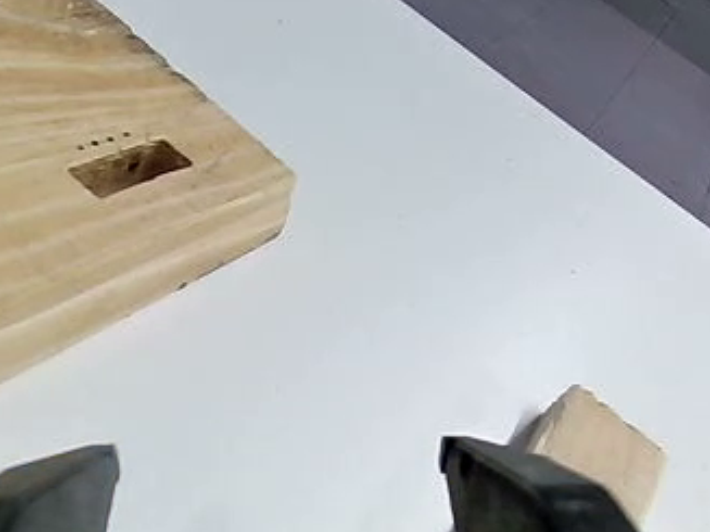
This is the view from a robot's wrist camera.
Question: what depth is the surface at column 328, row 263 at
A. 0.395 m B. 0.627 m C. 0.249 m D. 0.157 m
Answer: C

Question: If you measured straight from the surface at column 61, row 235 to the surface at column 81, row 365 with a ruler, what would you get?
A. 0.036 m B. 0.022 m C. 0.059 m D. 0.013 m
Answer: A

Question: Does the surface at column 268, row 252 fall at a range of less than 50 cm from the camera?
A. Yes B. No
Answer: A

